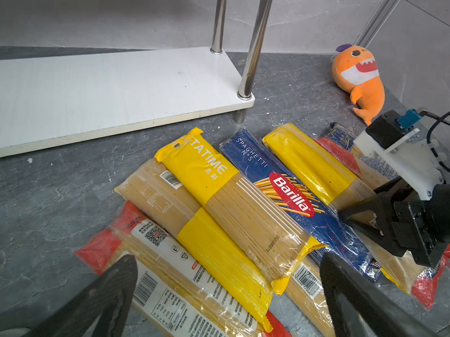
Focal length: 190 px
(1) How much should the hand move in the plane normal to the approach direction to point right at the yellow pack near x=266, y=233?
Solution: 5.2 cm to the right and 10.7 cm down
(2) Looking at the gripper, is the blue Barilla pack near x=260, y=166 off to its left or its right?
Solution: Right
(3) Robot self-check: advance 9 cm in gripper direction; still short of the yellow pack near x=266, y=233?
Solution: Yes
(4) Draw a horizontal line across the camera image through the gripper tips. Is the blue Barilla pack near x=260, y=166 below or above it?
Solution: Above
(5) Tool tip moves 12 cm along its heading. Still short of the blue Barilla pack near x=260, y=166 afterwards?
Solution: Yes
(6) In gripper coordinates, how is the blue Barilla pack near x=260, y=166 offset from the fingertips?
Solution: 5.5 cm to the right, 5.9 cm down and 21.0 cm forward
